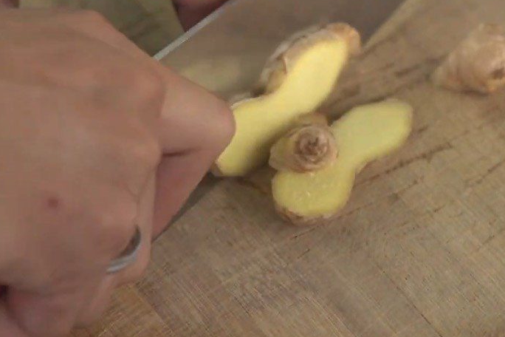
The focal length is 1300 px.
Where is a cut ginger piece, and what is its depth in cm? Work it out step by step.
Location: (287, 94)
Edges: (219, 175), (345, 24)
Apparent span = sqrt((345 - 219)**2 + (175 - 24)**2) = 197 px
Physical span ~ 5.0 cm
Distance = focal length * physical span / apparent span = 1300 * 5.0 / 197 = 33.0 cm
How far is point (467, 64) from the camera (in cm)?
34.2
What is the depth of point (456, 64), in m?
0.345
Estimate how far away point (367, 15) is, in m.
0.359
